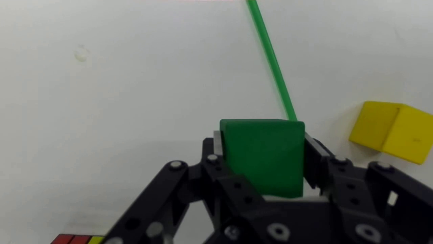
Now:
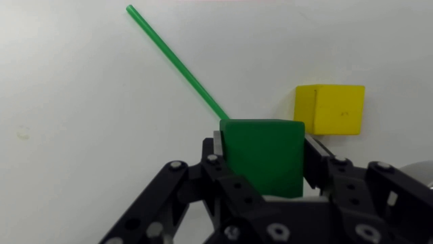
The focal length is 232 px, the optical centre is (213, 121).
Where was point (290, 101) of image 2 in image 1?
[353, 114]
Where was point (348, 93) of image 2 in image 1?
[426, 122]
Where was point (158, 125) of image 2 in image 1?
[221, 94]
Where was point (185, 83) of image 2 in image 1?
[263, 61]
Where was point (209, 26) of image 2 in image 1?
[305, 12]
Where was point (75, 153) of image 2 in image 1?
[127, 93]
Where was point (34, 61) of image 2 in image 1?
out of view
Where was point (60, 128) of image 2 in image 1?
[121, 63]
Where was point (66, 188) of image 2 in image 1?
[105, 127]
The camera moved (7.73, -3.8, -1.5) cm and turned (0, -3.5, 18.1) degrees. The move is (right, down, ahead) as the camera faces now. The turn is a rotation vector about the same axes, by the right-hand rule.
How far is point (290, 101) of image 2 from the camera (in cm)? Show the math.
In image 1: (353, 114)
Lens distortion: small
Corrected for the turn = (353, 114) rotated by (0, 3.5, -18.1) degrees = (363, 67)
Disparity in x = 363 - 290 = 73 px
Pixels from centre = 363 - 213 = 150 px
Depth = (focal length × move right - pixels from centre × move ahead) / disparity = (232 × 7.73 - 150 × (-1.5)) / 73 = (1793.36 - (-225)) / 73 = 2018.36 / 73 = 27.6 cm
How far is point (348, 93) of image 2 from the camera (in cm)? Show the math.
In image 1: (426, 122)
Lens distortion: small
Corrected for the turn = (426, 122) rotated by (0, 3.5, -18.1) degrees = (442, 50)
Disparity in x = 442 - 348 = 94 px
Pixels from centre = 442 - 213 = 229 px
Depth = (focal length × move right - pixels from centre × move ahead) / disparity = (232 × 7.73 - 229 × (-1.5)) / 94 = (1793.36 - (-343.5)) / 94 = 2136.86 / 94 = 22.7 cm
